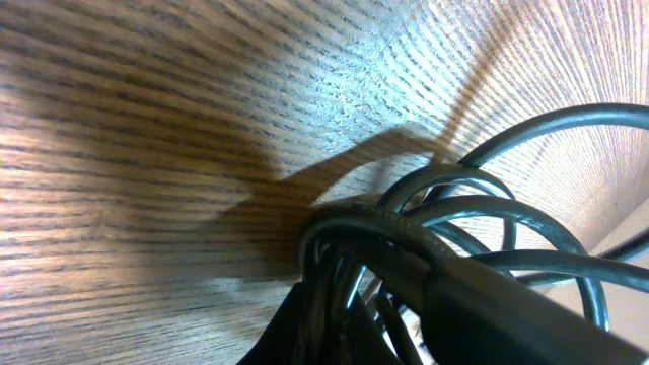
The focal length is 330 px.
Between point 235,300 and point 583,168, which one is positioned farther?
point 583,168

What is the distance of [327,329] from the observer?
74mm

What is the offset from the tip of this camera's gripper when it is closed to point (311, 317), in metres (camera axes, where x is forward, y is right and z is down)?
(-0.021, -0.002, -0.003)

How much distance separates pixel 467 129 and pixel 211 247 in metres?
0.082

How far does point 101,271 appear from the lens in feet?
0.201

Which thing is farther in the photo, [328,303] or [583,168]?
[583,168]

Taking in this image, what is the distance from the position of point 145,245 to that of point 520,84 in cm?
11.4

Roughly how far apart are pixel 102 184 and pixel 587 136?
220 millimetres

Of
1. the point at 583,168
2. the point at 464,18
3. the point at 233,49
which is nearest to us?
the point at 233,49

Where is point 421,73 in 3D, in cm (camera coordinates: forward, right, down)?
(7.6, 2.2, -2.6)

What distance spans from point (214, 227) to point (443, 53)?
65 millimetres

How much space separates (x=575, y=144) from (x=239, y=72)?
192 millimetres

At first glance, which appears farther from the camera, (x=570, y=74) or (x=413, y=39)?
(x=570, y=74)

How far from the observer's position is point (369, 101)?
73 millimetres

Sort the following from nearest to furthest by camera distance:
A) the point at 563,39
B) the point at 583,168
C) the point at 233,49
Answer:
1. the point at 233,49
2. the point at 563,39
3. the point at 583,168

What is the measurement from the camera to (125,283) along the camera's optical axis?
0.217 ft

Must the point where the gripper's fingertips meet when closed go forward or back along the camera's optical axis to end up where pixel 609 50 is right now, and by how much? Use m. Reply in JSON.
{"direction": "forward", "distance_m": 0.030}

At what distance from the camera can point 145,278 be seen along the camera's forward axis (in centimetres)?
6.8

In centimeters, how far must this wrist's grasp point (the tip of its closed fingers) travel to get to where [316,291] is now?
1.9

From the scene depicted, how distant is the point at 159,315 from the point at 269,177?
43mm

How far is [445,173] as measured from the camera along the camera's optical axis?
0.320 feet

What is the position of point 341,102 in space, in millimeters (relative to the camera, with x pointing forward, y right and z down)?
(69, 3, -17)

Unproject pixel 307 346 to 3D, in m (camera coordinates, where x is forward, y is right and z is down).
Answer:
(0.071, -0.004, 0.035)

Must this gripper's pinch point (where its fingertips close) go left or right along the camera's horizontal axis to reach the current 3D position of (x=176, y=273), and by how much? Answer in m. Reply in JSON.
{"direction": "left", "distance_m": 0.032}

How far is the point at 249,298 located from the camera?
94 mm

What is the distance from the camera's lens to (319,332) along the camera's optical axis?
0.241 feet

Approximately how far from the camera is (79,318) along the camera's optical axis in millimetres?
65
